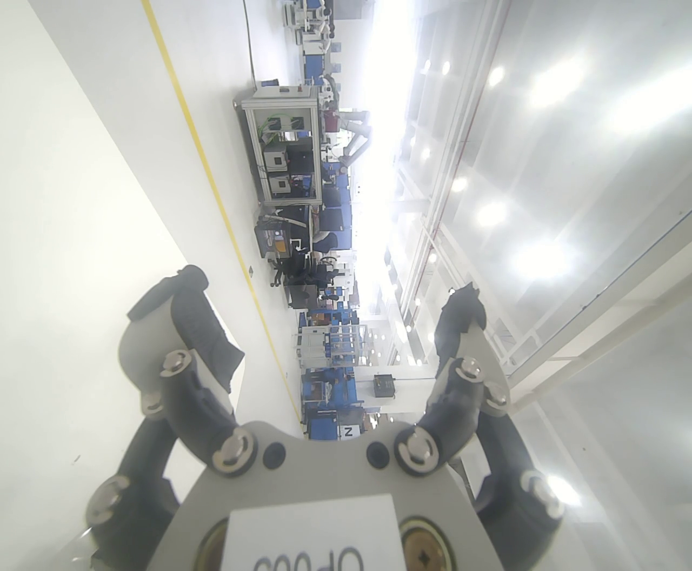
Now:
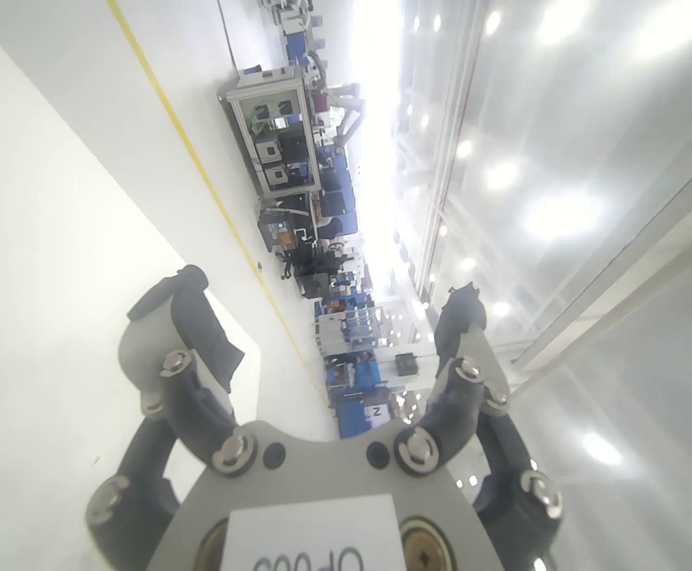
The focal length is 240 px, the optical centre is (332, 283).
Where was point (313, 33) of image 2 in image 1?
[331, 58]
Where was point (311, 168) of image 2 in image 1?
[314, 182]
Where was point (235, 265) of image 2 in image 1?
[227, 267]
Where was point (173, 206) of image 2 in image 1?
[174, 202]
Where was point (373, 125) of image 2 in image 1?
[377, 150]
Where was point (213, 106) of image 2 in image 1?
[228, 111]
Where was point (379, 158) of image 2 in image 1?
[380, 181]
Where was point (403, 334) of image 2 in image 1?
[383, 355]
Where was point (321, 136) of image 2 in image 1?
[327, 153]
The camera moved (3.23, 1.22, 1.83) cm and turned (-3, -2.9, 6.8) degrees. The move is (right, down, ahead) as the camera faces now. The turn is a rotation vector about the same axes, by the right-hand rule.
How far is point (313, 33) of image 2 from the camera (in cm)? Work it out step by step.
In image 1: (331, 58)
Lens distortion: small
Corrected for the turn = (331, 58) rotated by (3, 2.9, -6.8) degrees = (315, 35)
Disparity in x = 315 − 313 = 2 px, too small to triangulate
Estimated depth ≈ 504.2 cm
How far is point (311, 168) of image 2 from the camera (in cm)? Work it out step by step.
In image 1: (314, 182)
Lens distortion: small
Corrected for the turn = (314, 182) rotated by (3, 2.9, -6.8) degrees = (313, 170)
Disparity in x = 313 − 311 = 2 px, too small to triangulate
Estimated depth ≈ 325.4 cm
